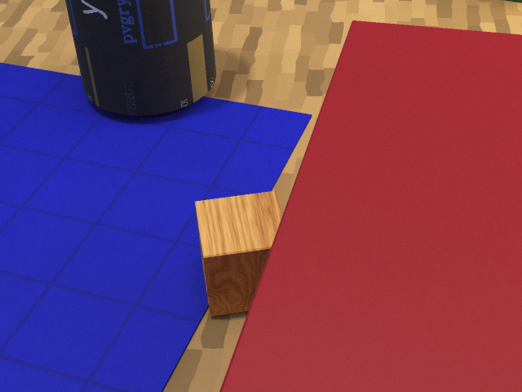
pixel (x=502, y=23)–the block at (x=236, y=247) distance = 0.286 m
further back: pixel (x=17, y=213) or the block at (x=236, y=247) = Pixel (x=17, y=213)
camera depth of pixel (x=33, y=153) = 0.428 m
